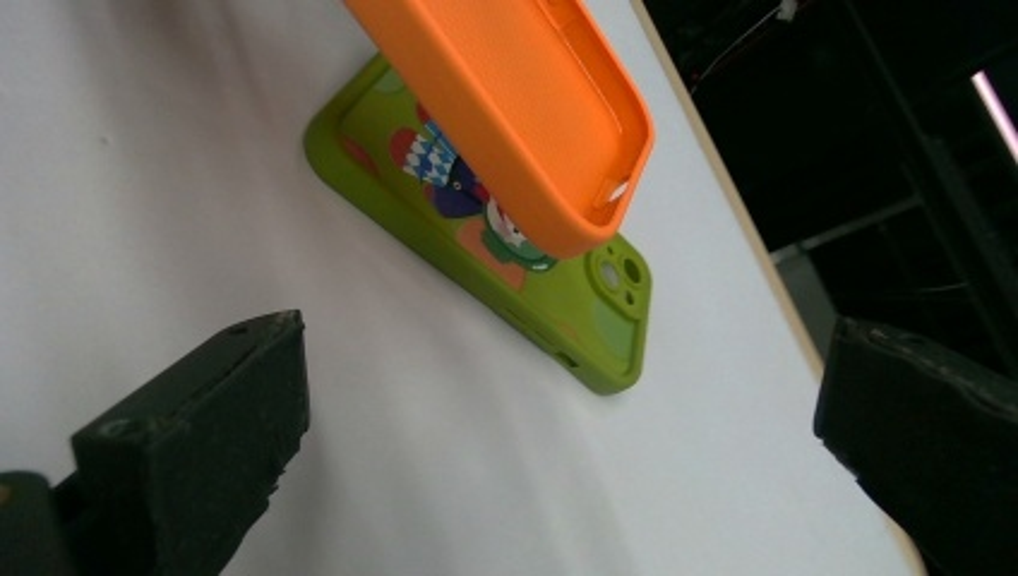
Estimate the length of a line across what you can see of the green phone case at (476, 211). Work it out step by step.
Actual size ~ 14.9 cm
Opposite edges: (334, 101), (643, 342)
Size in the image = sqrt((643 - 334)**2 + (342 - 101)**2) = 392 px
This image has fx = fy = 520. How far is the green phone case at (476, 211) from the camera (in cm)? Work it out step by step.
Distance from the camera = focal length * actual size / size in the image = 520 * 14.9 / 392 = 19.8 cm
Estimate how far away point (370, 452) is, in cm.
13.9
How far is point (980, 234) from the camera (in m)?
0.819
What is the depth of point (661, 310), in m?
0.265
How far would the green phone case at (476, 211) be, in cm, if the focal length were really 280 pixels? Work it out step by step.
Distance from the camera = focal length * actual size / size in the image = 280 * 14.9 / 392 = 10.6 cm
